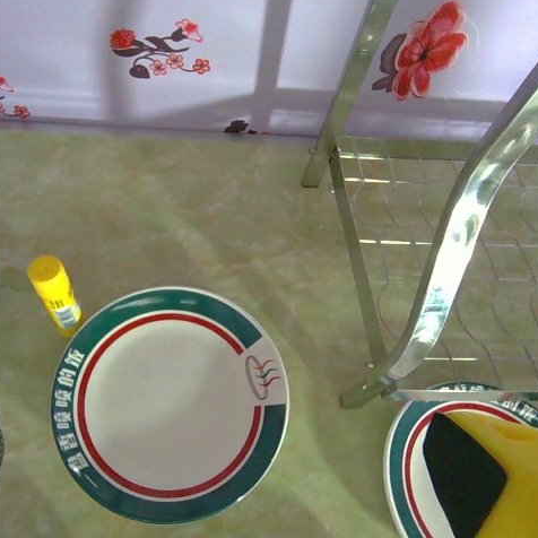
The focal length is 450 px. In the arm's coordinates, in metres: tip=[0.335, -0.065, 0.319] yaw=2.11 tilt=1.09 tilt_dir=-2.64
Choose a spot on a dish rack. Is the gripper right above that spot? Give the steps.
Dish rack: pixel (458, 222)
Where the gripper would land: (185, 512)
Gap right in the picture ≈ 0.139 m
Gap up in the picture ≈ 0.130 m
Picture right, in the arm's axes = (cos(yaw), sin(yaw)) = (cos(2.11), sin(2.11)) = (-0.513, 0.858)
Picture up, in the arm's axes = (-sin(yaw), cos(yaw)) = (-0.858, -0.513)
Move = gap right × picture right + gap up × picture up = 0.139 × (-0.513, 0.858) + 0.130 × (-0.858, -0.513) = (-0.183, 0.053) m
New position = tip + move = (0.335, -0.065) + (-0.183, 0.053) = (0.152, -0.012) m
Length of the move = √((-0.183)² + 0.053²) = 0.191 m
Lined up (within 0.02 m)? 0.191 ≥ 0.02, so no
